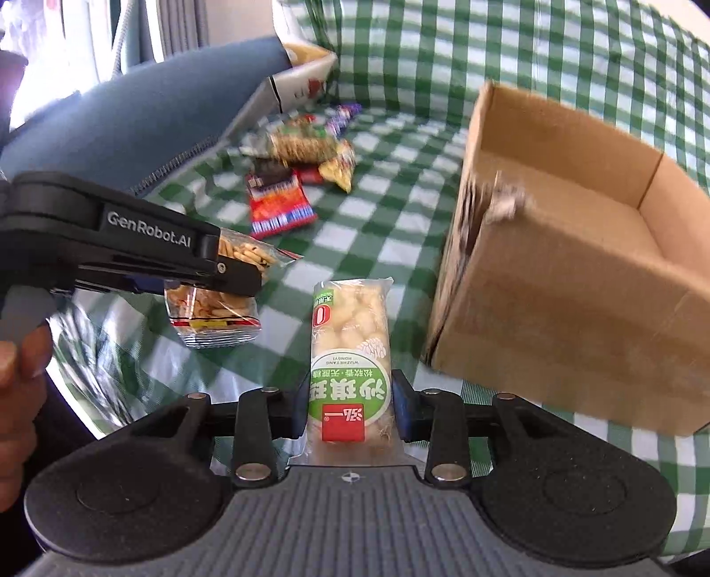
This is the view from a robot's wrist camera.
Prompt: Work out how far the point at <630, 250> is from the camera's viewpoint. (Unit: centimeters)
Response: 26.4 cm

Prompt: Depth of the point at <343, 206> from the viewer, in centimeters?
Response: 34.0 cm

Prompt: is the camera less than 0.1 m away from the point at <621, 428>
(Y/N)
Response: N

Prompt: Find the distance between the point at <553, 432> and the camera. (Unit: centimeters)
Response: 6.7 cm

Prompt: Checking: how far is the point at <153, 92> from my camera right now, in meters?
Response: 0.285 m

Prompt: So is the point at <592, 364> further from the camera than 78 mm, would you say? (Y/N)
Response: Y

